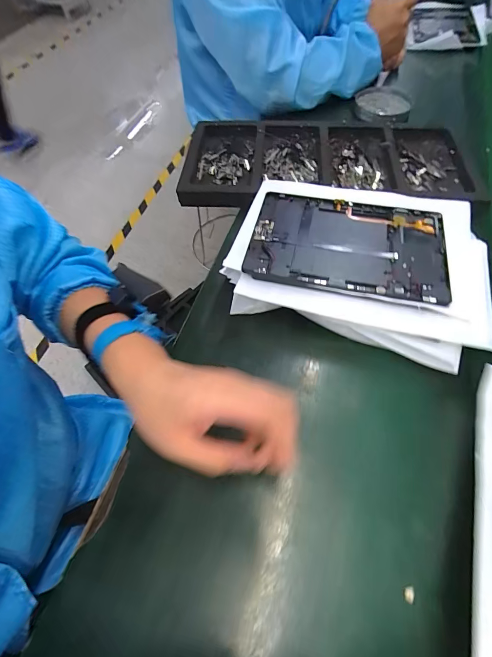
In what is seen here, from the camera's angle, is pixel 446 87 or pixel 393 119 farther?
pixel 446 87

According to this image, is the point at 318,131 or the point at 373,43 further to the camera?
the point at 373,43

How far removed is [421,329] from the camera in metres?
0.360

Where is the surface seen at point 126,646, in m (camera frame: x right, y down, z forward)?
(-0.113, 0.299, 0.315)

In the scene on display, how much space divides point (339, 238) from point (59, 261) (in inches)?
12.92

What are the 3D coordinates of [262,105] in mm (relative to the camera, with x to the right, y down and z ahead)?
(37, -510, 765)

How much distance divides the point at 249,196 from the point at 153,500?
0.448 meters

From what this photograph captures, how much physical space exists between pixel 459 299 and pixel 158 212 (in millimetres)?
1611

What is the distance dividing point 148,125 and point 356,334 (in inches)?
95.72

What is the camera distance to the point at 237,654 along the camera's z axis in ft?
0.912

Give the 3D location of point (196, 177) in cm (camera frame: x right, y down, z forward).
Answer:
(-8.9, -27.2, 60.3)

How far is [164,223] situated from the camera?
1686 mm

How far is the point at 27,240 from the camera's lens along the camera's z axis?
11.87 inches

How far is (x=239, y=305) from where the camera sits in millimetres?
428

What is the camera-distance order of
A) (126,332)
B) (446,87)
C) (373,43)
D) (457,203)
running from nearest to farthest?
1. (126,332)
2. (457,203)
3. (373,43)
4. (446,87)

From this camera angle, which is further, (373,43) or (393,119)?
(373,43)

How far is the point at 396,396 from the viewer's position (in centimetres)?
37.7

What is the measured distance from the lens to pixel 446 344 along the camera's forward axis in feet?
1.172

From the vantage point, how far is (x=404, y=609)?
0.948 feet

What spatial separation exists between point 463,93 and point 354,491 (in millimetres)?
949

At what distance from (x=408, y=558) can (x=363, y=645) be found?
0.260 ft

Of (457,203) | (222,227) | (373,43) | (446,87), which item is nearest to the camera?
(457,203)

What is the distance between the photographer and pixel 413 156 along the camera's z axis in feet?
1.925
